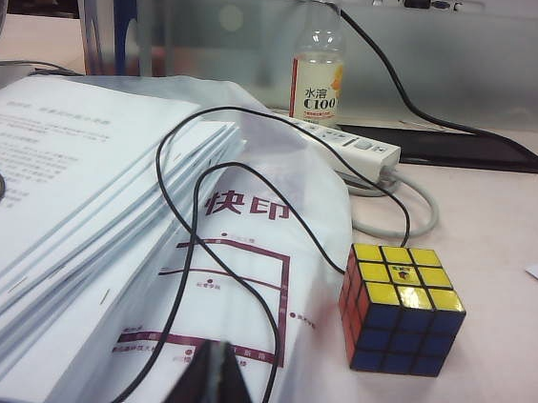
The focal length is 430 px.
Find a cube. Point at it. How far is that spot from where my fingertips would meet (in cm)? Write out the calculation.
Where the fingertips would meet: at (216, 348), depth ≈ 9.5 cm
Cube: at (401, 310), depth ≈ 24.9 cm
Forward = object depth − fingertip depth = 24.9 − 9.5 = 15.4 cm
Right of the fingertips ≈ 9.1 cm
Down from the fingertips ≈ 3.9 cm
Distance = √(forward² + right² + down²) = √(15.4² + 9.1² + 3.9²) = 18.3 cm
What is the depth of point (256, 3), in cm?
60.6
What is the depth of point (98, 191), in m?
0.290
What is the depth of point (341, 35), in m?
0.549
